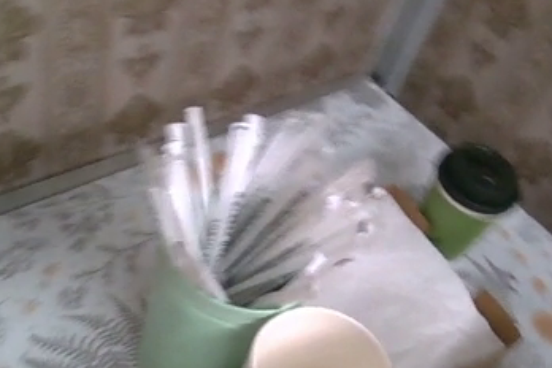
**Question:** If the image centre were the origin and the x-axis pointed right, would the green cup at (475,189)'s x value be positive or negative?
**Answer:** positive

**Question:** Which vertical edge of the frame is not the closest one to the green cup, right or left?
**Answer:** left

